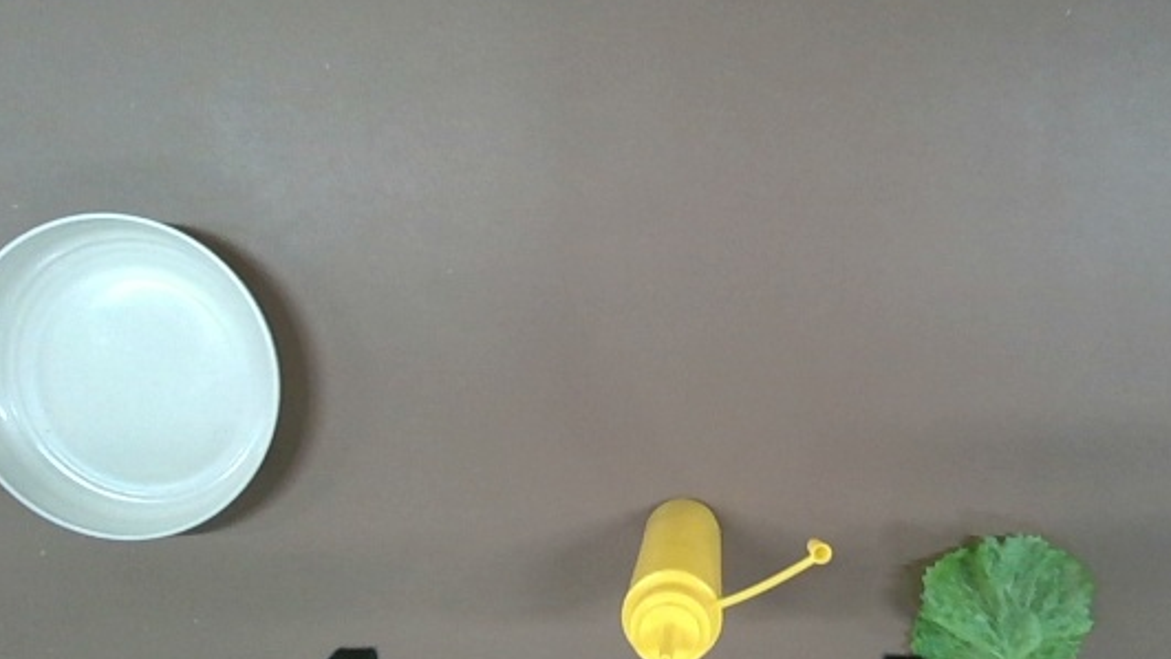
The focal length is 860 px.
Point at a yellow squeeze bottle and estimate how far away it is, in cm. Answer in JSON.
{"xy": [675, 602], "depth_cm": 39.1}
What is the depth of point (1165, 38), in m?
0.499
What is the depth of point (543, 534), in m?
0.541
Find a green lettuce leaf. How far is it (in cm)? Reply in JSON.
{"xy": [1004, 622], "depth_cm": 52.1}
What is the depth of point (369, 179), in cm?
51.8
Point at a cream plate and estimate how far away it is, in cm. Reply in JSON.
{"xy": [131, 386], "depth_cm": 53.0}
